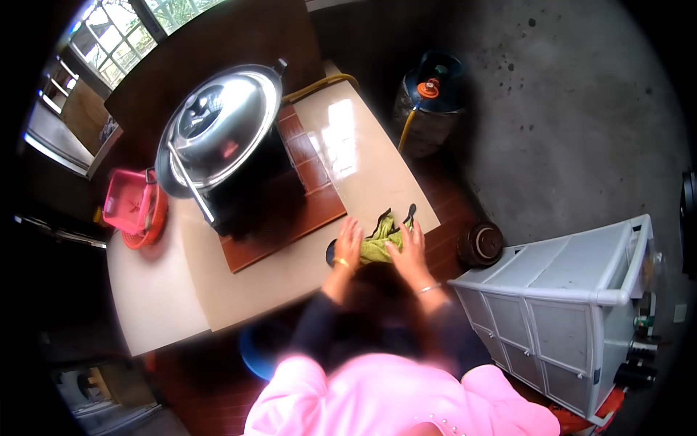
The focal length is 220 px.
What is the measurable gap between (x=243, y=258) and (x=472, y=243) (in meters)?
1.003

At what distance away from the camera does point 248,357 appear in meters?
0.821

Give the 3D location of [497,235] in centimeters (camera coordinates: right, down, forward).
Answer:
(70.8, 6.5, 97.5)

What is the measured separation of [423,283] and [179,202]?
81.6cm

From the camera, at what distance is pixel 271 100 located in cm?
44.8

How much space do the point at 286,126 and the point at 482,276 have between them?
1045 millimetres

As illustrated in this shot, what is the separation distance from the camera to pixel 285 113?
0.692 metres

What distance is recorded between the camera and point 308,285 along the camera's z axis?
605 mm

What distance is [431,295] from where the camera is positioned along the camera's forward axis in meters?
0.409

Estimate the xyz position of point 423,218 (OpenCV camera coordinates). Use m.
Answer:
(0.182, -0.011, 0.607)

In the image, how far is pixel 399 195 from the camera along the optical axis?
2.093 ft

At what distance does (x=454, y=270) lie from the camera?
121.0cm

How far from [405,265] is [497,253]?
795 millimetres

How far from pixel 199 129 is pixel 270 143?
219 millimetres

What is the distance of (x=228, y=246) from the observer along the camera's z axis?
1.950 ft

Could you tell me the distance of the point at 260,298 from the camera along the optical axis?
0.603m

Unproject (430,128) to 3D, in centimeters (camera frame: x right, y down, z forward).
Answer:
(33.2, -43.3, 93.0)

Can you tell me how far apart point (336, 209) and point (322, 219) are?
1.92 inches
